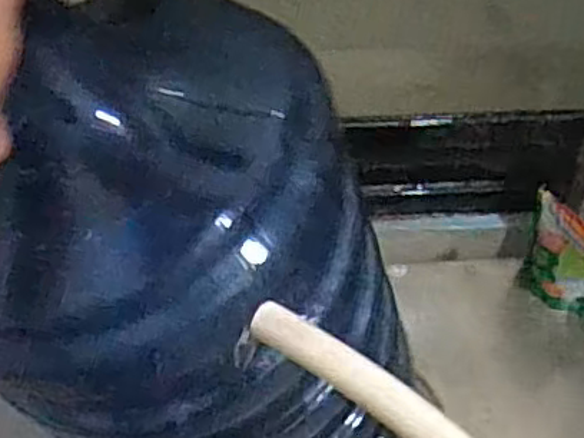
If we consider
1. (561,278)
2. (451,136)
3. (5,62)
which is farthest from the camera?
(451,136)

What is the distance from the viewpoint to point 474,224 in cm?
97.6

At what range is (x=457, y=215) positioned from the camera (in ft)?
3.181

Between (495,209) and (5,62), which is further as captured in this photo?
(495,209)

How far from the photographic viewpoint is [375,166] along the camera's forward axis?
0.916m

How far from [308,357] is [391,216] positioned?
61.1 cm

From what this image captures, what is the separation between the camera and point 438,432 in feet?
1.060

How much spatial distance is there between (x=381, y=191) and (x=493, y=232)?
0.504 feet

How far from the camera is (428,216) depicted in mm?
965

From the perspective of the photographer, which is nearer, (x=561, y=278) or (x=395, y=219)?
(x=561, y=278)

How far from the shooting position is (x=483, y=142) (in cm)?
93.3

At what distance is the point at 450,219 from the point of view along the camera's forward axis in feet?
3.186

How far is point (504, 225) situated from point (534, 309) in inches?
5.71

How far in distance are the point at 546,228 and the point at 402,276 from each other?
0.512ft

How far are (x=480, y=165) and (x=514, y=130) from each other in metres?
0.053

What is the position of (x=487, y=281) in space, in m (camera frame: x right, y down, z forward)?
(0.207, 0.066, 0.877)

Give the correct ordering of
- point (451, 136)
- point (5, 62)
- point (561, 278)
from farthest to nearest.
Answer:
1. point (451, 136)
2. point (561, 278)
3. point (5, 62)

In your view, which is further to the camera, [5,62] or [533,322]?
[533,322]

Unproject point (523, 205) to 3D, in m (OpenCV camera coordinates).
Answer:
(0.269, -0.016, 0.965)

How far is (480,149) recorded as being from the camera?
3.072 feet

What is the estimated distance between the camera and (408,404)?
0.331m

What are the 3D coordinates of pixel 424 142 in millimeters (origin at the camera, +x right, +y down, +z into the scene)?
(148, -85, 919)

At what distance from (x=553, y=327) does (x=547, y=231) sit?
9.9 cm
